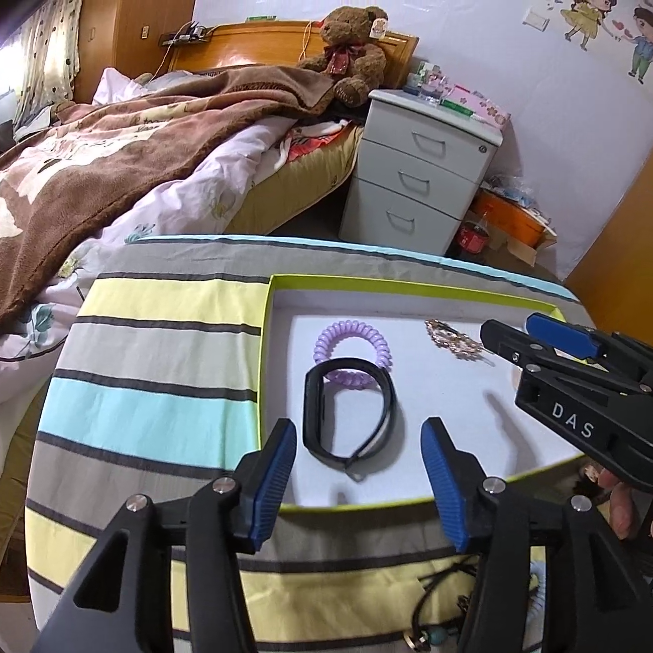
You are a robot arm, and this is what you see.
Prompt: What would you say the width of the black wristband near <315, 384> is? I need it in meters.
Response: 0.050 m.

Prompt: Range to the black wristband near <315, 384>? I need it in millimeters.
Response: 175 mm.

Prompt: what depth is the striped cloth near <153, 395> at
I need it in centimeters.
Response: 16.6 cm.

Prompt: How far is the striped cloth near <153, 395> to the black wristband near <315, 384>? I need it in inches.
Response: 4.2 in.

